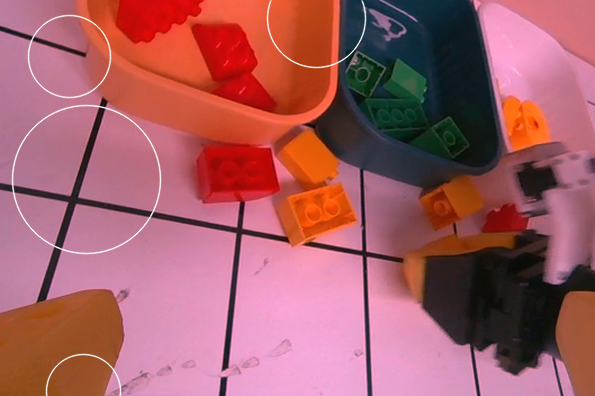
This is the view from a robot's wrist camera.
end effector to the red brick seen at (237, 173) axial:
7.2 inches
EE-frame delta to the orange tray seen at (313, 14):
0.8 inches to the left; 0.3 inches up; 12.6 inches forward
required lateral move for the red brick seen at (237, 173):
left
